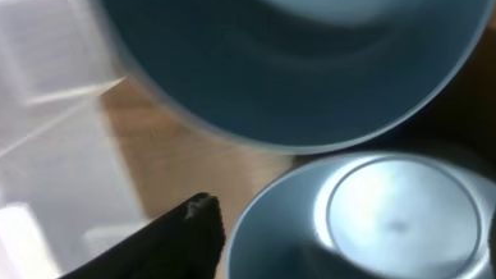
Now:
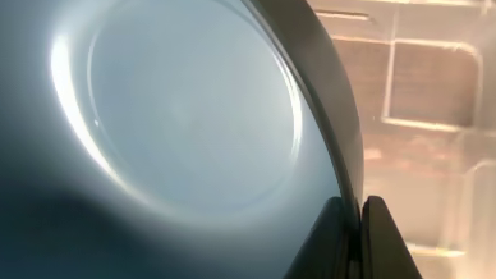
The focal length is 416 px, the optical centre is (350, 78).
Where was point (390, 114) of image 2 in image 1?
[32, 90]
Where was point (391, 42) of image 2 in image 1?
out of view
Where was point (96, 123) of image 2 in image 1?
out of view
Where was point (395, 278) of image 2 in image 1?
on the gripper
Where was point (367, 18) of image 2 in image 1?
out of view
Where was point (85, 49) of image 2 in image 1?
out of view
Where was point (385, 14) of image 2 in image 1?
out of view
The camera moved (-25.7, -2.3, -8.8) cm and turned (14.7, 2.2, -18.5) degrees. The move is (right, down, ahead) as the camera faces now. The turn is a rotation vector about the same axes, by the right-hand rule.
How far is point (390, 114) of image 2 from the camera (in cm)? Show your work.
Same point in image 1: (32, 90)
Lens distortion: small
With the camera's turn undone = (32, 90) rotated by (-14.7, -2.2, 18.5) degrees = (-1, 89)
Disparity in x = -1 - 390 = -391 px
Pixels from centre = -1 - 350 = -351 px
Depth = (focal length * move right - pixels from centre * move ahead) / disparity = (416 * (-25.7) - (-351) * (-8.8)) / (-391) = (-10691.2 - 3088.8) / (-391) = -13780 / (-391) = 35.2 cm
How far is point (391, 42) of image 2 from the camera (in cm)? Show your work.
Same point in image 1: out of view, so can't triangulate
Depth by eye ≈ 34.8 cm
